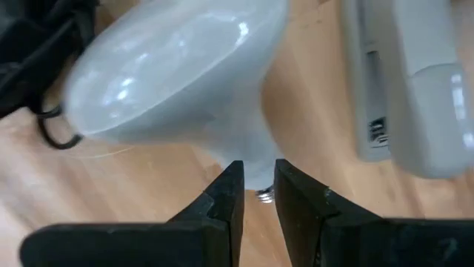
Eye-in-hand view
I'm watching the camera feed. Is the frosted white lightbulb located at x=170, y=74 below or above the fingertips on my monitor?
above
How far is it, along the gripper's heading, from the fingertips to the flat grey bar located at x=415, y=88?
around 1.5 cm
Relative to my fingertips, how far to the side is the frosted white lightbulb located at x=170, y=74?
left by 3.6 cm
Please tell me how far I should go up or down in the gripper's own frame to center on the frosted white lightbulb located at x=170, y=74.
up by 4.4 cm
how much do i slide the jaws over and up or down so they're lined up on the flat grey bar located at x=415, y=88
right by 7.3 cm; up by 3.6 cm
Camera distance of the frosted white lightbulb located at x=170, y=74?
around 9.2 cm
